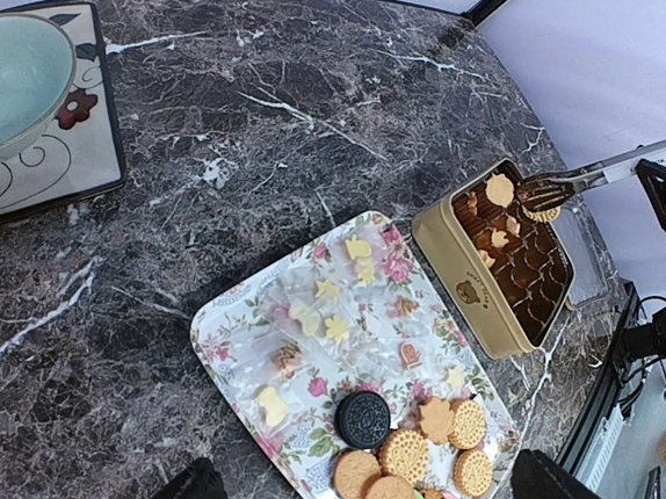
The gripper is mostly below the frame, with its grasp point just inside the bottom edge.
(1) Checking alignment with the golden cookie at (403, 455): does the arm go left or right?
Solution: right
(2) Checking alignment with the gold tin at (512, 301): does the arm go left or right?
Solution: right
(3) Checking alignment with the flowered tray at (244, 331): does the arm go left or right?
Solution: left
